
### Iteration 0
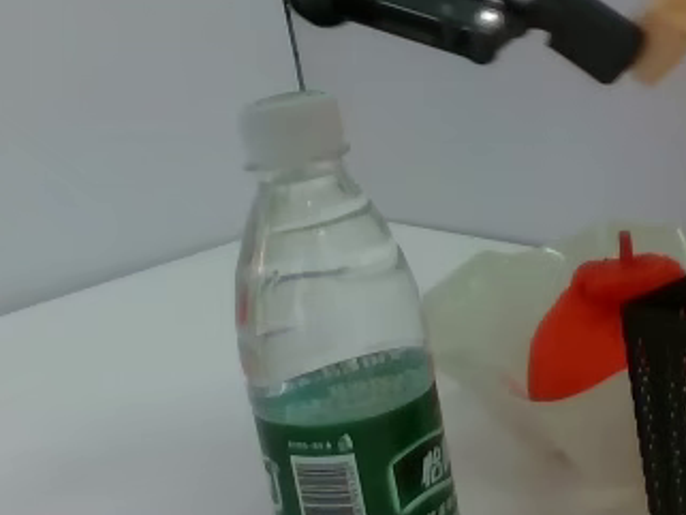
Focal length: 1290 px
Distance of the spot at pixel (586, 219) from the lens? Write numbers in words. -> Eighty centimetres
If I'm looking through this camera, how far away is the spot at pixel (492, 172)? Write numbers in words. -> Eighty-six centimetres
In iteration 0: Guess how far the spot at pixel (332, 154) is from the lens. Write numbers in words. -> Thirty-nine centimetres

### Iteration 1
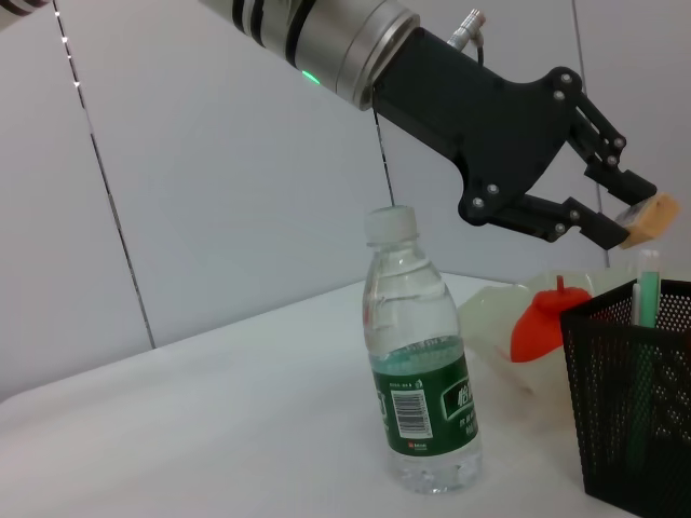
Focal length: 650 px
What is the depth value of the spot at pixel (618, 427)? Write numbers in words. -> Thirty-five centimetres
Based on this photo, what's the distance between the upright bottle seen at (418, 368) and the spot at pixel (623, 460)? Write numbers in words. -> Twelve centimetres
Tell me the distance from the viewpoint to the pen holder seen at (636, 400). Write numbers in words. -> Thirty-three centimetres
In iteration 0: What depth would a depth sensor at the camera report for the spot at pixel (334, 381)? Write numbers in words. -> Thirty-nine centimetres
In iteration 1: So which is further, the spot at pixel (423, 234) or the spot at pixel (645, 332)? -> The spot at pixel (423, 234)

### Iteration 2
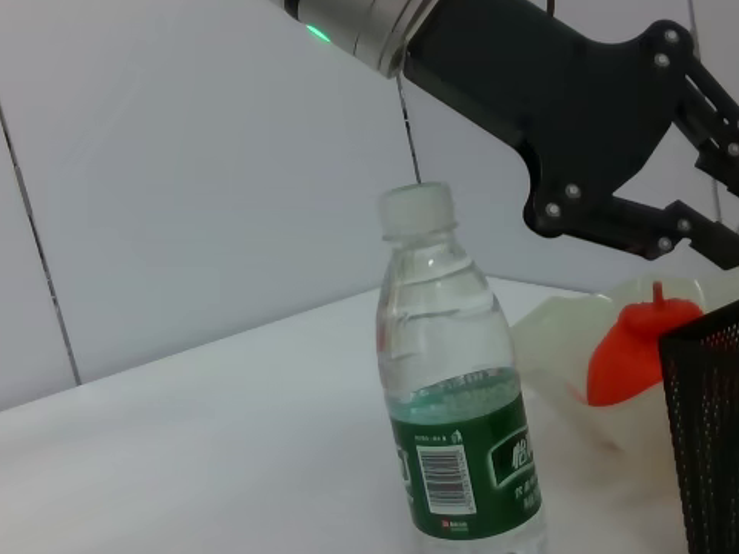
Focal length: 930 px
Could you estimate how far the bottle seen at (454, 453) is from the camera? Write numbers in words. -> Thirty-nine centimetres
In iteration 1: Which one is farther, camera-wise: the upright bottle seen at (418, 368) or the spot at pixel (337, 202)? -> The spot at pixel (337, 202)
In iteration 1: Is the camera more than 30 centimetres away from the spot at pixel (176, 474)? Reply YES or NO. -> YES
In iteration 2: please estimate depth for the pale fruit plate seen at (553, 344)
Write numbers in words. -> Fifty-nine centimetres
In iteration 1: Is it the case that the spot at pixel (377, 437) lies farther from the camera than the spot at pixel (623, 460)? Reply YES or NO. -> YES
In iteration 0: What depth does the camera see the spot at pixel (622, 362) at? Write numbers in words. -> Fifty-one centimetres
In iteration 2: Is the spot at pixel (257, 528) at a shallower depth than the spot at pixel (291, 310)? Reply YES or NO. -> YES
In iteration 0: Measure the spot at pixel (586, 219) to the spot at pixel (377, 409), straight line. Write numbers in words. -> Forty-four centimetres
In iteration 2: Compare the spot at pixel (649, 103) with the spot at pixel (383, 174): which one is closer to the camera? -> The spot at pixel (649, 103)
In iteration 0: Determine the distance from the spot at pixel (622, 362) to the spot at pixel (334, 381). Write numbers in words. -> Sixteen centimetres
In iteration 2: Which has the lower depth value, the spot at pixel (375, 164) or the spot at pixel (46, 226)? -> The spot at pixel (46, 226)
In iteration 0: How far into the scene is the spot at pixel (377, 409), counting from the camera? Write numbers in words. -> Thirty-nine centimetres
